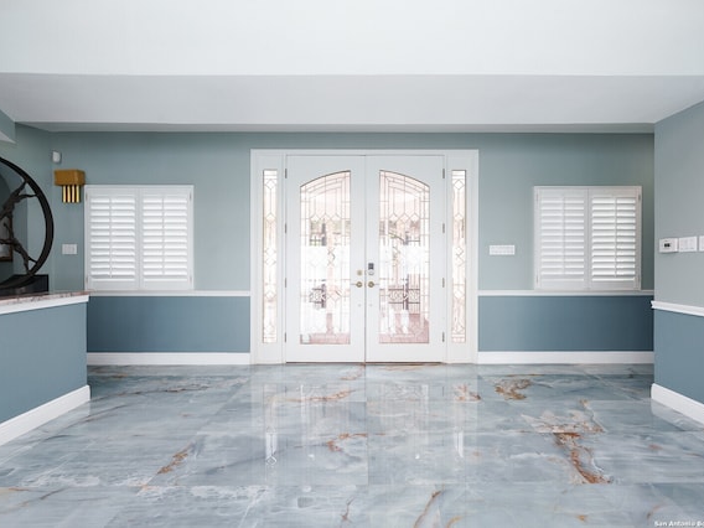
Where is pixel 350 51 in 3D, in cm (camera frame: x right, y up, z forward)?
(-1, 135, 317)

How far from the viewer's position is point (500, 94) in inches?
139

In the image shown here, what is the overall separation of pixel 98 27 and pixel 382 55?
1.79 metres

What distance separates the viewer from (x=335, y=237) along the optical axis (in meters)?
5.41

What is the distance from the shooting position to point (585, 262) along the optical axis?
5306 millimetres

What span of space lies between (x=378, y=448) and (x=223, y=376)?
236cm

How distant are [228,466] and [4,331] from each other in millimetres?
1731

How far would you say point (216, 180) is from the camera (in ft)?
17.8

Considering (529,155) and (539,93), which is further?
(529,155)

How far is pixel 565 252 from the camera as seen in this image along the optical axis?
5.31 meters

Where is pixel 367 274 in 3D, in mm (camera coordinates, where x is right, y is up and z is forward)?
(171, -114, 5388)

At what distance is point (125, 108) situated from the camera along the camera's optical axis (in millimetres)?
3809

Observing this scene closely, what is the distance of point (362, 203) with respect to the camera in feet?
17.7

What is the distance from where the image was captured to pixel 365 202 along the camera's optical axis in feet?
17.7

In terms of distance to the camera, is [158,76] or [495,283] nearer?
[158,76]

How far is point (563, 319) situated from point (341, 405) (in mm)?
2835

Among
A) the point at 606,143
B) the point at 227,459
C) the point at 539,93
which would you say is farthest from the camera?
the point at 606,143

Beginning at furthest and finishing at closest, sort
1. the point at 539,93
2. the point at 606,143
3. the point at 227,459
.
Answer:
the point at 606,143 > the point at 539,93 > the point at 227,459

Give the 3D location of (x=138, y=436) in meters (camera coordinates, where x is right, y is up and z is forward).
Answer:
(-1.39, -1.13, 3.28)

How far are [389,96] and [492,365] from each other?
3132 millimetres

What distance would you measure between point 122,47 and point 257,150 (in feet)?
7.43

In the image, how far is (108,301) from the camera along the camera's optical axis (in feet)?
17.8
